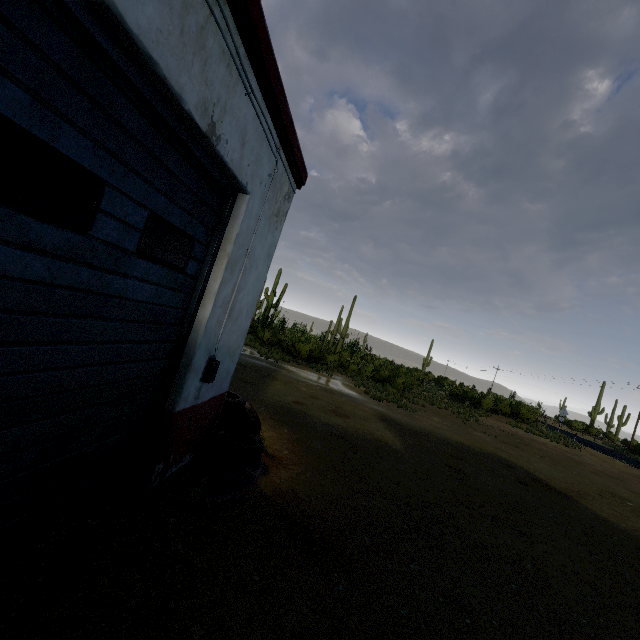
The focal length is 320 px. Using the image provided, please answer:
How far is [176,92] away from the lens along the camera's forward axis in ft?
6.48

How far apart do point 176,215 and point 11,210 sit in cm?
120

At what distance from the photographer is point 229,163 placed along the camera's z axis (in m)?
2.80

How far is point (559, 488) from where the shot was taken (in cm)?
1040

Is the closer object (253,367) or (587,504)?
(587,504)

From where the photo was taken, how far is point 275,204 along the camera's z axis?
4.15 meters

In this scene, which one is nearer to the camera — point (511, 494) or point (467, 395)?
point (511, 494)

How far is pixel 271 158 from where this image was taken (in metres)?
3.59

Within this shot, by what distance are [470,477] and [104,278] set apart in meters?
9.27

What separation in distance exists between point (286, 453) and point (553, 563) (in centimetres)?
452

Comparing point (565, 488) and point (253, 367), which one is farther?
point (253, 367)

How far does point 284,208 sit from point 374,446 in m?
6.27

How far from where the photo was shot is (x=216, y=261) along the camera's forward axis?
333 centimetres

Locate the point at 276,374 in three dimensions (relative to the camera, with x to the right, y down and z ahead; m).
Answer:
(-2.01, 2.51, 14.76)

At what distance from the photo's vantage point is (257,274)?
433 cm

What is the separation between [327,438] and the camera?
7543 millimetres

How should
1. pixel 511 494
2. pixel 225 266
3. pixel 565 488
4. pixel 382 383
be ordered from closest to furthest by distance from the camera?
pixel 225 266 < pixel 511 494 < pixel 565 488 < pixel 382 383

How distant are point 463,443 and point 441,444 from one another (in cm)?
224

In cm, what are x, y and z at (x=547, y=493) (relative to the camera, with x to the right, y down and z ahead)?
(662, 505, 931)

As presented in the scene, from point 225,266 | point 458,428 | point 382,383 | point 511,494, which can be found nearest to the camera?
point 225,266

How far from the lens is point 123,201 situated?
206cm

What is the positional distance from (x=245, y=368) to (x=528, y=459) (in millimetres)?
12823

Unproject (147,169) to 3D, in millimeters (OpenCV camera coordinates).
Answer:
(-1167, -1018, 2164)
